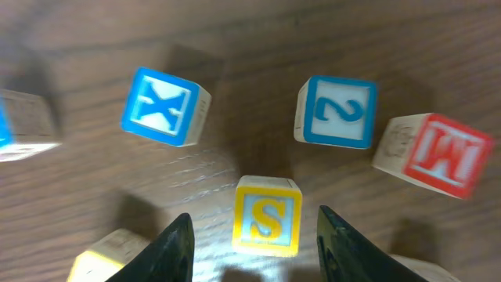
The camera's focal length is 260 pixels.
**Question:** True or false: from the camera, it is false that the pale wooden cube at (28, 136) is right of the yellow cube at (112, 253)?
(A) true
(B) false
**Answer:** A

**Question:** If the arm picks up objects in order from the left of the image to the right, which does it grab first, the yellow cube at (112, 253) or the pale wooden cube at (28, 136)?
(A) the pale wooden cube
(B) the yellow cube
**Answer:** A

